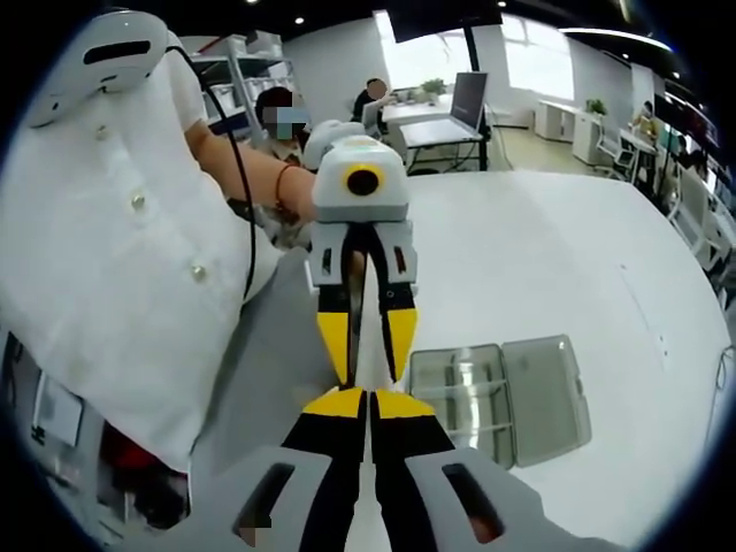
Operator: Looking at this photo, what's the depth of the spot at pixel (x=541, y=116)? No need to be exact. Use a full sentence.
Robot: Judging by eye, the spot at pixel (x=541, y=116) is 2.7m from the camera.
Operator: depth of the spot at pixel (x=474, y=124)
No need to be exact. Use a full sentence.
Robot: In camera coordinates, the spot at pixel (x=474, y=124) has a depth of 0.6m.
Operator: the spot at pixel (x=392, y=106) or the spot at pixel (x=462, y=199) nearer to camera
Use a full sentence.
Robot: Of the spot at pixel (x=462, y=199) and the spot at pixel (x=392, y=106), the one nearer the lens is the spot at pixel (x=462, y=199).
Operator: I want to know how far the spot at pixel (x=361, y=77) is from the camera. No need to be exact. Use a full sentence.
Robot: The spot at pixel (x=361, y=77) lies at roughly 2.7m from the camera.
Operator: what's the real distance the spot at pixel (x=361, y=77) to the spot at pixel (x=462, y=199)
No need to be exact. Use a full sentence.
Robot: The spot at pixel (x=462, y=199) lies at a distance from the spot at pixel (x=361, y=77) of about 3.6m.
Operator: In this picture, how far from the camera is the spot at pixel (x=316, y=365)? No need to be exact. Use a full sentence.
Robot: From the lens, the spot at pixel (x=316, y=365) is about 0.3m away.
